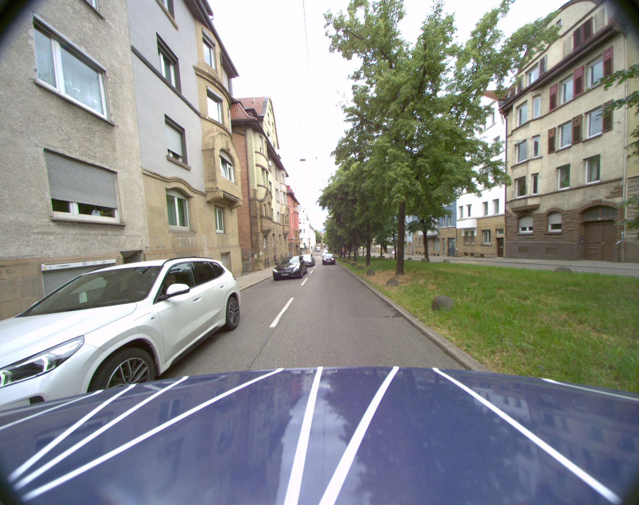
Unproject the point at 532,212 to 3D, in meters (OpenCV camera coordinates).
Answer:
(18.28, -3.69, 19.35)

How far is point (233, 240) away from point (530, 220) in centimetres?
2483

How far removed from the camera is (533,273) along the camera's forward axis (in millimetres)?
6613

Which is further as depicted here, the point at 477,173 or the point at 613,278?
the point at 477,173

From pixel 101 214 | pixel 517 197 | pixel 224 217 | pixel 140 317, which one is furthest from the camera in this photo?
pixel 517 197

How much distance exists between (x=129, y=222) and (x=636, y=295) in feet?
41.7

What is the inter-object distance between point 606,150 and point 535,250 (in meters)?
19.9

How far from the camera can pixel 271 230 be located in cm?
2525

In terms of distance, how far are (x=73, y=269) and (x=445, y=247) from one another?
37.4m

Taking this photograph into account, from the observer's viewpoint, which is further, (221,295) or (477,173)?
(477,173)

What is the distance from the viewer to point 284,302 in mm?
7676

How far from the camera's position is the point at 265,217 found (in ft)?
75.1

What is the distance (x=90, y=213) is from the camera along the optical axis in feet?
21.7

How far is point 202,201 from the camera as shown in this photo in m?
12.4

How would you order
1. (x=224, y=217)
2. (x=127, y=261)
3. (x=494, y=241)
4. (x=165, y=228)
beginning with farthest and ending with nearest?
(x=494, y=241)
(x=224, y=217)
(x=165, y=228)
(x=127, y=261)

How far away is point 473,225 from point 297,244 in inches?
1275

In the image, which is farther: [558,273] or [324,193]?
[324,193]

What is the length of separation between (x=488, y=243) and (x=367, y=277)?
75.1ft

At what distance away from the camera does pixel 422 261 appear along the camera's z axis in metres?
11.9

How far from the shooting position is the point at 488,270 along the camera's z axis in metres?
8.14

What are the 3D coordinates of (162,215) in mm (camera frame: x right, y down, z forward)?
(-6533, -1636, 9234)

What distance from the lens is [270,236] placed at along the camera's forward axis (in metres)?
26.6

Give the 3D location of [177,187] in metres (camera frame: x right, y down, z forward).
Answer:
(-7.16, -3.35, 11.19)
